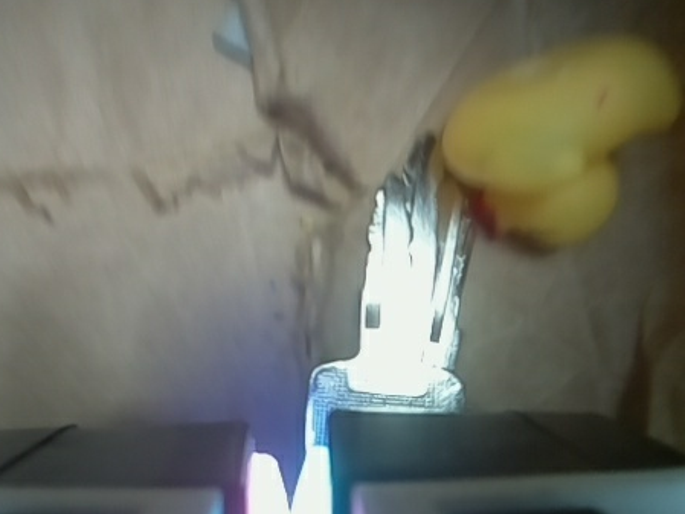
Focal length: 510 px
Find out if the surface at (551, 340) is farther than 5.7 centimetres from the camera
yes

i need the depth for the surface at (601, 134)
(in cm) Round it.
It's roughly 7 centimetres from the lens.

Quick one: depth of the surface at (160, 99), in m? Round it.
I'd say 0.08 metres.

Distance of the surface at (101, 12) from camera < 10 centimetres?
yes

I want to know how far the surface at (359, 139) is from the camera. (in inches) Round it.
4 inches from the camera.

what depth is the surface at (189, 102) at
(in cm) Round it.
Close to 8 centimetres.

